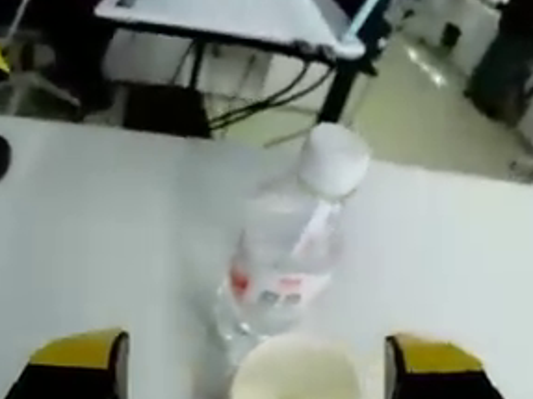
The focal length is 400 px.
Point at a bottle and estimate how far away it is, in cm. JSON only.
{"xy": [288, 249], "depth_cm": 19.2}
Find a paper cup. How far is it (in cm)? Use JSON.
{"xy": [296, 388], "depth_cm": 19.7}
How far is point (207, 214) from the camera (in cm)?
35.9
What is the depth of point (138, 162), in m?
0.389
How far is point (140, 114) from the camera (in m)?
1.582
